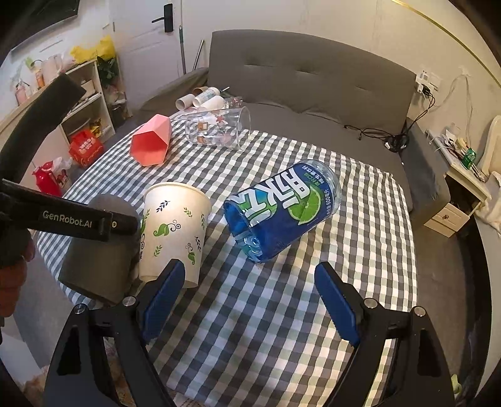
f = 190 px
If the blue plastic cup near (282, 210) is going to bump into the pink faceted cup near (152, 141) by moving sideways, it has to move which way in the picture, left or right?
left

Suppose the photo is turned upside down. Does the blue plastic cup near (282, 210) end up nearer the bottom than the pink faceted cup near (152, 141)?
no

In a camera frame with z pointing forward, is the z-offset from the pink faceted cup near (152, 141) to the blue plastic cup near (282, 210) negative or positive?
negative

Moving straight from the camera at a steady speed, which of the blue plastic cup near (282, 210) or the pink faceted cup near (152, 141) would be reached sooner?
the blue plastic cup

